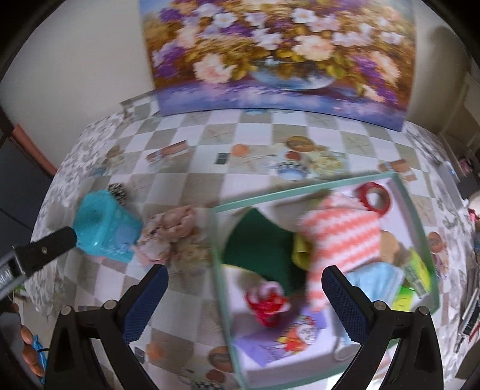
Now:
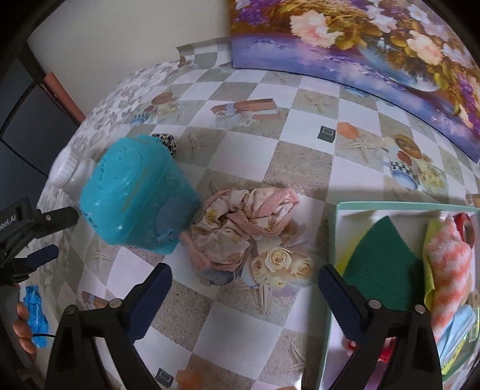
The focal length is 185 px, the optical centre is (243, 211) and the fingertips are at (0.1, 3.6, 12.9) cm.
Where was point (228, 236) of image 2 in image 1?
[155, 242]
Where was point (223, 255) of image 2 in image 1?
[155, 255]
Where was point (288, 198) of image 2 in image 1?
[188, 212]
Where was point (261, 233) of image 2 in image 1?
[173, 237]
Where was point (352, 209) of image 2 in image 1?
[227, 209]
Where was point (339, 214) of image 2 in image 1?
[220, 215]
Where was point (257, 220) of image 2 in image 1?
[169, 229]
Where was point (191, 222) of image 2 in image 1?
[139, 239]
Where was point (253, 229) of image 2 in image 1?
[169, 235]
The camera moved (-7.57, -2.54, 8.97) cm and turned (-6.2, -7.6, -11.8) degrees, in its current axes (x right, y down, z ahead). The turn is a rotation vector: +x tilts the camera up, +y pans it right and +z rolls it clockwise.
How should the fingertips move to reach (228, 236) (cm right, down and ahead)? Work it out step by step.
Match in image 1: (155, 242)
Lens distortion: too large to triangulate
Depth ~ 14.6 cm
Right of the camera = (x - centre x) * depth / focal length = (228 - 243) * 14.6 / 185 = -1.2 cm
Down from the camera = (y - centre y) * depth / focal length = (236 - 211) * 14.6 / 185 = 2.0 cm
Offset = (right, down, depth) - fingertips = (-1.2, 2.0, 14.6) - (0.1, 3.6, 12.9) = (-1.3, -1.6, 1.7) cm
Between the fingers? no
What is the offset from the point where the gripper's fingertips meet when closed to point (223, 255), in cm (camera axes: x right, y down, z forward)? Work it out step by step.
Match in image 1: (155, 255)
Lens distortion: too large to triangulate
Depth ~ 14.6 cm
Right of the camera = (x - centre x) * depth / focal length = (223 - 243) * 14.6 / 185 = -1.6 cm
Down from the camera = (y - centre y) * depth / focal length = (255 - 211) * 14.6 / 185 = 3.5 cm
Offset = (right, down, depth) - fingertips = (-1.6, 3.5, 14.6) - (0.1, 3.6, 12.9) = (-1.7, -0.1, 1.7) cm
Between the fingers? no
